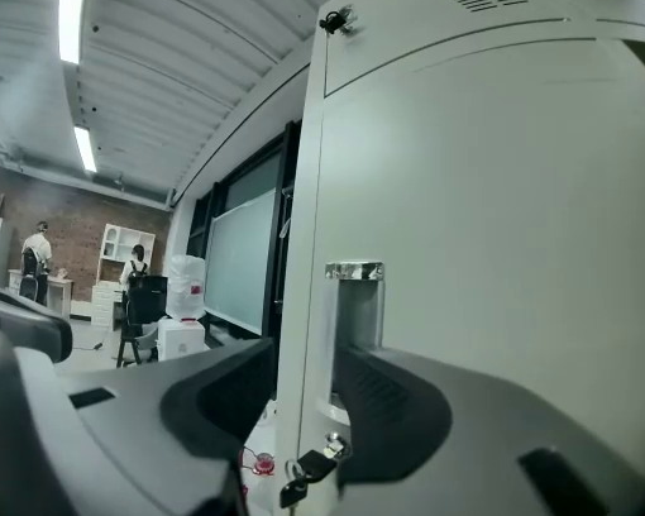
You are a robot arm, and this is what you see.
### Checking: how far is the recessed handle at <353, 302> from point <224, 232>?
245 centimeters.

### What's the distance to the recessed handle at <353, 302> from the camera position?
12 centimeters.

### Can you tell how far point <242, 120> is from the camera?
149 centimeters.

### Distance from camera to point <168, 115>: does it exceed 96 centimeters? (Y/N)
Y.

### Give the 3D distance separating point <321, 89> and point <242, 120>.
188 centimeters.

### I want to know how far point <199, 118> is from point <173, 167>.
143 centimeters.

### At what distance from the camera does point <173, 167> appear?
250 centimeters.

